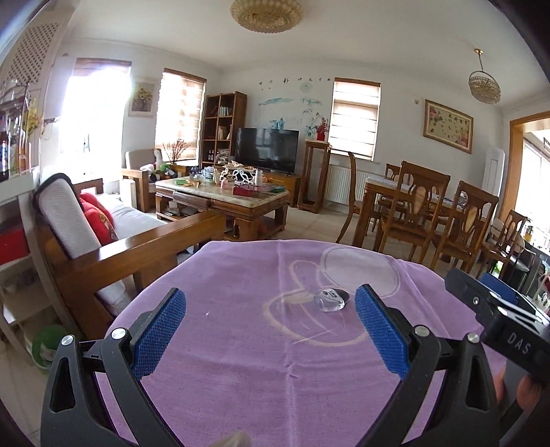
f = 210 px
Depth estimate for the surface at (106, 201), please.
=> 68.5 inches, roughly.
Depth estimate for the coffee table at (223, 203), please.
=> 71.8 inches, roughly.
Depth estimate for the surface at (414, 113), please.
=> 98.0 inches, roughly.
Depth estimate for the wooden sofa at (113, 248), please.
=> 24.6 inches, roughly.
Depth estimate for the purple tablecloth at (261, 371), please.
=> 7.1 inches, roughly.
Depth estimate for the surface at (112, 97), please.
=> 81.9 inches, roughly.
